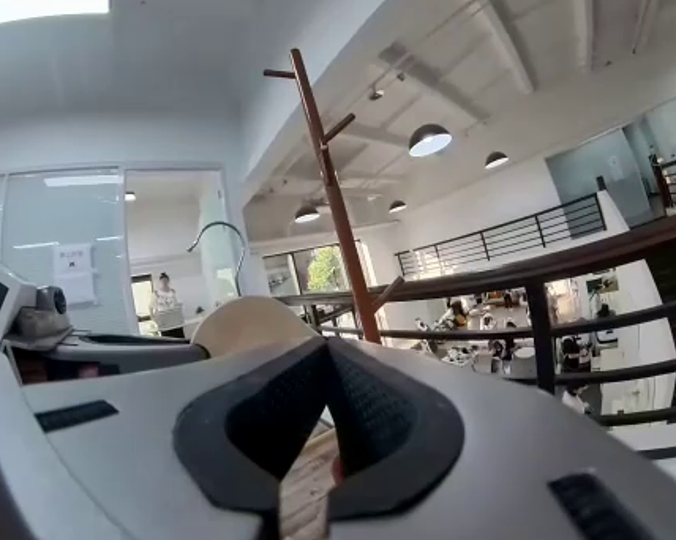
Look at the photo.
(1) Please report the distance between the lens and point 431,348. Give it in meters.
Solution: 5.93 m
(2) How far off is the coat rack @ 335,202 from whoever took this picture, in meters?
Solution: 0.48 m
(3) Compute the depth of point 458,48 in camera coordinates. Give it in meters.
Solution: 2.27 m
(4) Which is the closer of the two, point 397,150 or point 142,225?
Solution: Point 142,225
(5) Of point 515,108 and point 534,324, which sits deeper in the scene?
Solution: Point 515,108
